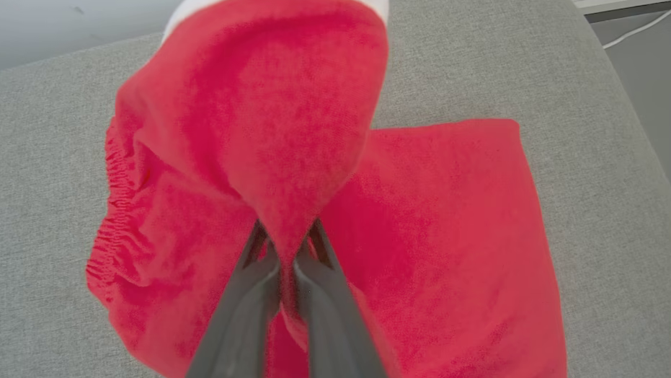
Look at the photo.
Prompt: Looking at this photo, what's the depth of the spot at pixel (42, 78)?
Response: about 24.7 cm

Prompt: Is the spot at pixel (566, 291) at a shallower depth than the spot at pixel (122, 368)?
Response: no

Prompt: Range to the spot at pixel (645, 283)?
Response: about 23.8 cm

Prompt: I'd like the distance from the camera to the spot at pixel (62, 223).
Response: about 21.0 cm

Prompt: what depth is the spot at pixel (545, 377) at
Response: about 19.7 cm

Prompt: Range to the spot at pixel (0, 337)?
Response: about 18.9 cm

